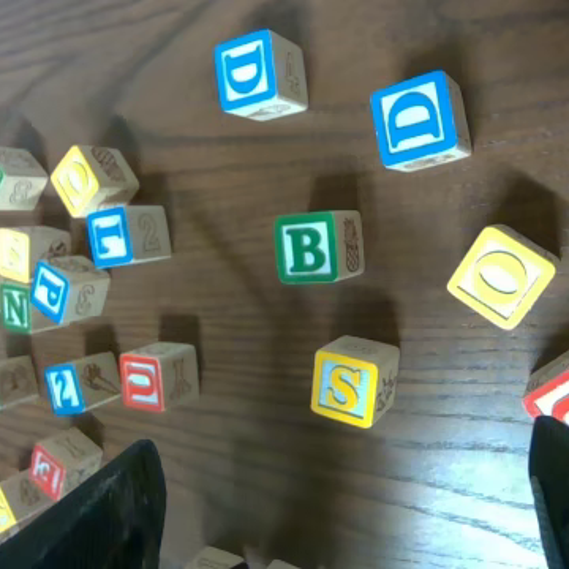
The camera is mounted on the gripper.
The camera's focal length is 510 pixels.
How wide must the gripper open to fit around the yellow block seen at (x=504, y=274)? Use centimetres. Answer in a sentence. It measures about 2.9 cm.
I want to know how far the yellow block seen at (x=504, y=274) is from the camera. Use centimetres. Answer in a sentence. The camera is 18.8 cm from the yellow block seen at (x=504, y=274).
